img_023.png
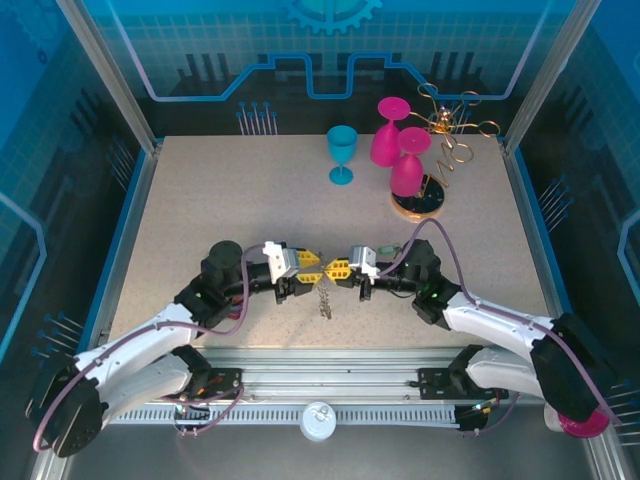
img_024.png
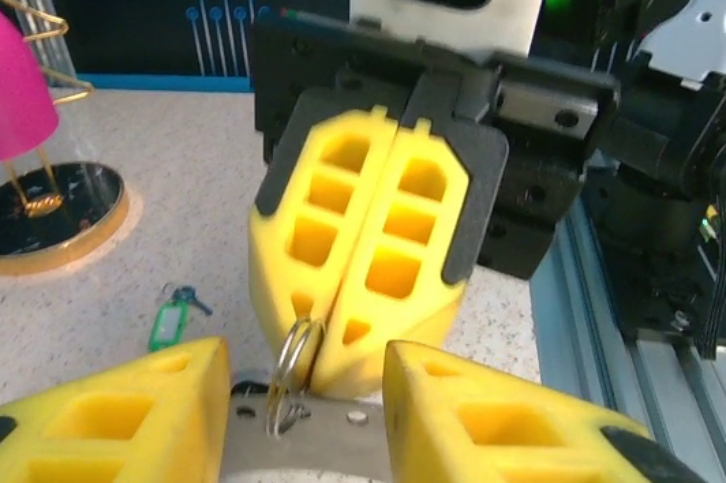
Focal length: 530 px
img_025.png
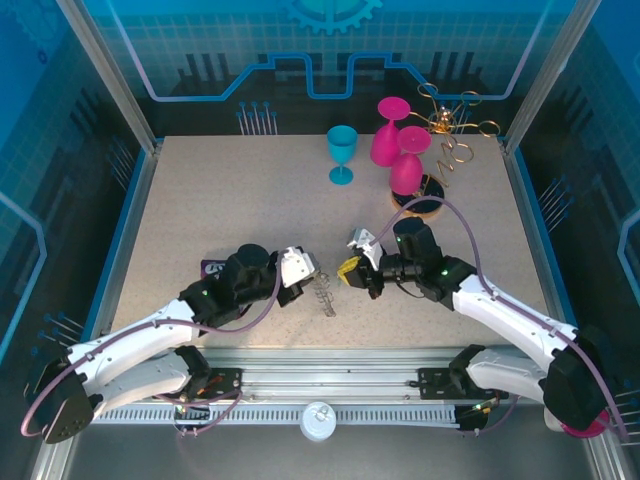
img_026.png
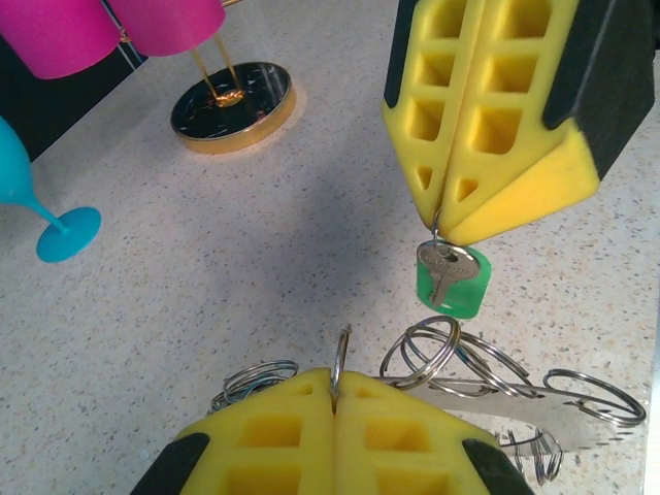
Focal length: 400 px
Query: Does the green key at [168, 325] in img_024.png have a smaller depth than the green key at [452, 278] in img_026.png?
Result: No.
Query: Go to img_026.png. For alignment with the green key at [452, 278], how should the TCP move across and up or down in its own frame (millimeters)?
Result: Right by 35 mm and up by 9 mm.
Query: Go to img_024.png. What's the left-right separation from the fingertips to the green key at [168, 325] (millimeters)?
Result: Left by 104 mm.
